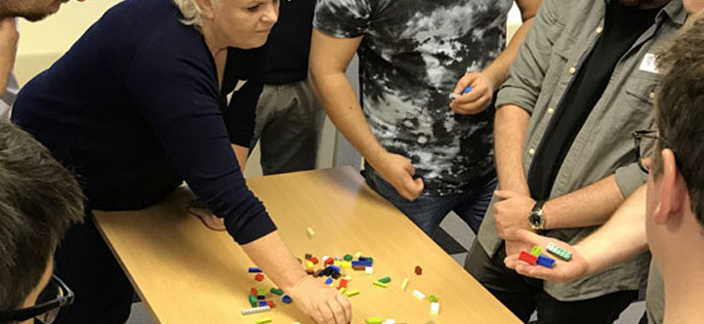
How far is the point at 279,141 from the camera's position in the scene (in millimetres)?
3229

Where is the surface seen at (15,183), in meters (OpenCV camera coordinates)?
(-0.41, 0.03, 1.02)

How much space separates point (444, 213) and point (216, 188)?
100 centimetres

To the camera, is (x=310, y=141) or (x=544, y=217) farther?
(x=310, y=141)

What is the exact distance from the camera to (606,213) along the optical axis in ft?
6.91

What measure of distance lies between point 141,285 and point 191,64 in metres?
0.55

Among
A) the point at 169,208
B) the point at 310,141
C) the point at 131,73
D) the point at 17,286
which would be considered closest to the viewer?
the point at 17,286

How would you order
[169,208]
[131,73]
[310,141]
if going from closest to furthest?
1. [131,73]
2. [169,208]
3. [310,141]

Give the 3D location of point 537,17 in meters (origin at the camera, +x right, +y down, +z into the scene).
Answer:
(0.52, -0.40, 2.35)

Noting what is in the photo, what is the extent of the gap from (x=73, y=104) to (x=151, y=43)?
13.4 inches

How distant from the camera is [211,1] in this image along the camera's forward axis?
197cm

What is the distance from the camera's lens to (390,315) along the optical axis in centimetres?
202

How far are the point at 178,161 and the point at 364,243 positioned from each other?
616mm

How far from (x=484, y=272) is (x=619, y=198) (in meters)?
0.52

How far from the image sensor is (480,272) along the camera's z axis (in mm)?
2459

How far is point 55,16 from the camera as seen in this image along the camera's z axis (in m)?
3.82

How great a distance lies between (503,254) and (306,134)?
43.9 inches

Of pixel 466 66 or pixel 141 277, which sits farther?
pixel 466 66

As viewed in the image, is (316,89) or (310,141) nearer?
(316,89)

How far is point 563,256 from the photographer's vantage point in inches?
75.0

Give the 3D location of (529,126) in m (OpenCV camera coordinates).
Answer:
(0.49, -0.10, 2.30)

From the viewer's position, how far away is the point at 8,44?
220cm

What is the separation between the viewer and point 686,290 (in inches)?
46.5
